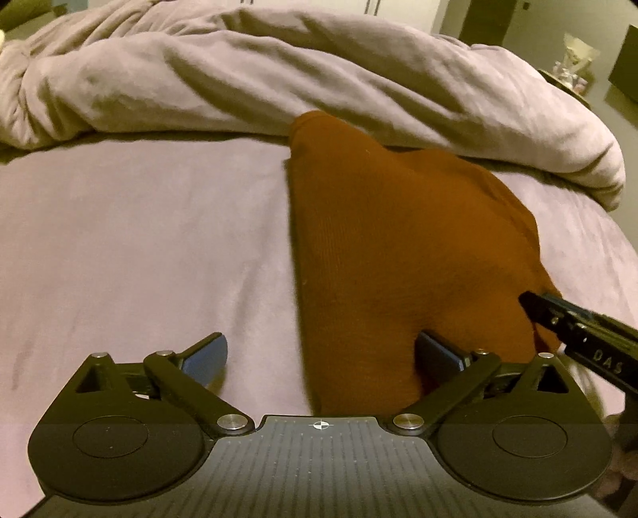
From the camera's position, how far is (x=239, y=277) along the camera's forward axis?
0.21m

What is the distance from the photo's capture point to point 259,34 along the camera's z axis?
1.006 feet

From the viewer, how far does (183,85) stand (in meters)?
0.27

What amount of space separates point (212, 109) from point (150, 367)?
301mm

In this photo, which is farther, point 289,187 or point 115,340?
point 289,187

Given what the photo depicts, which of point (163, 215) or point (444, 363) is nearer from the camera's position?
point (444, 363)

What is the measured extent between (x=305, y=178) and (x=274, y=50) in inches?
8.23

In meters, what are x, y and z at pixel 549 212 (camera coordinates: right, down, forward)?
(0.328, -0.072, 0.329)

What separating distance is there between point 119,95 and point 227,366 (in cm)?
33.5

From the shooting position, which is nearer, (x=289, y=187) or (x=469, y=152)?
(x=289, y=187)

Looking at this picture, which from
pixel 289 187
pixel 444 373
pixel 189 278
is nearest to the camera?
pixel 444 373

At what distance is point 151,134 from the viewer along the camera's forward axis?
30.4cm

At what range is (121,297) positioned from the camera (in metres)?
0.18

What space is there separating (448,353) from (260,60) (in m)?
0.35

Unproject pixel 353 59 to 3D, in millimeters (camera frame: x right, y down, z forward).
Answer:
(40, -251, 305)

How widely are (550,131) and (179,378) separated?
52.2 centimetres

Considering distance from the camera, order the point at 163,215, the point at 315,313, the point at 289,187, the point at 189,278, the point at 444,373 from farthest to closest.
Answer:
1. the point at 289,187
2. the point at 163,215
3. the point at 189,278
4. the point at 315,313
5. the point at 444,373

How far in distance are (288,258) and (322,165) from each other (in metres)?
0.07

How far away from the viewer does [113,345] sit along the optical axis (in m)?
0.15

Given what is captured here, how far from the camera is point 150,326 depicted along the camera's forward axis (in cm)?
16.9

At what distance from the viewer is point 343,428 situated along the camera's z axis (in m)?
0.06

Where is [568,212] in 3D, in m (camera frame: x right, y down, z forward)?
(0.398, -0.081, 0.350)

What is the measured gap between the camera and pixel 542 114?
0.31 m
